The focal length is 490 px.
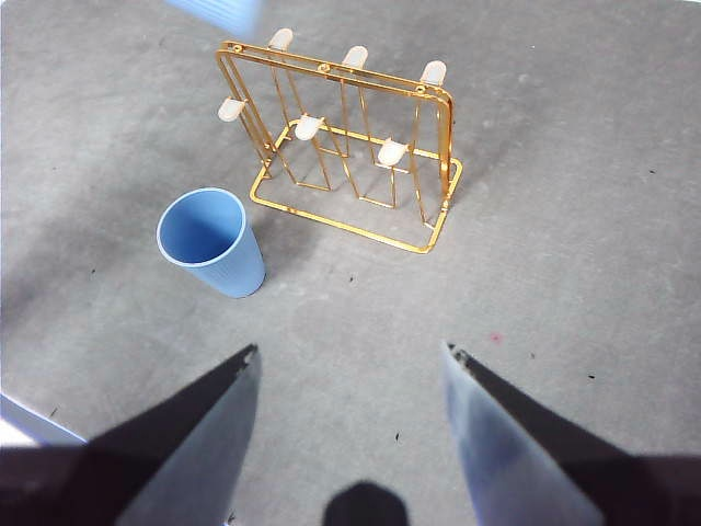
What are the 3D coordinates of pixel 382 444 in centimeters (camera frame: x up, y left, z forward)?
(-16.7, -2.1, 45.2)

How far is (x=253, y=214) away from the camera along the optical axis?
1.902ft

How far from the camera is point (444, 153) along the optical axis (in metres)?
0.453

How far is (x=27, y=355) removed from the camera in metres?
0.530

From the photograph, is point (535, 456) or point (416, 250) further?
point (416, 250)

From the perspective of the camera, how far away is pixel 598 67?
2.018 ft

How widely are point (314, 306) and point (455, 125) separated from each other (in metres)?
0.281

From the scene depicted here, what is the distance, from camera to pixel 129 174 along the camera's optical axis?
0.627 m

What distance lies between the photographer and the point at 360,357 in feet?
1.606

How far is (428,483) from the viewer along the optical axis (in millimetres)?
434

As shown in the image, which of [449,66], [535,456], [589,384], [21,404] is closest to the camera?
[535,456]

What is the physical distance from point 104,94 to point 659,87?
0.722 metres

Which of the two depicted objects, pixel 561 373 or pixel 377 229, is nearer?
pixel 561 373

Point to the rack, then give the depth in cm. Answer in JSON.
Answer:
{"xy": [340, 225], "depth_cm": 55.7}

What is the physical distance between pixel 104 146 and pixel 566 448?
0.703 meters

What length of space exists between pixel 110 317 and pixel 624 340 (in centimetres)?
52.6

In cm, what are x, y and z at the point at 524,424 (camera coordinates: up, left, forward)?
(-3.0, -3.0, 9.1)

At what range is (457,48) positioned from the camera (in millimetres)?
659
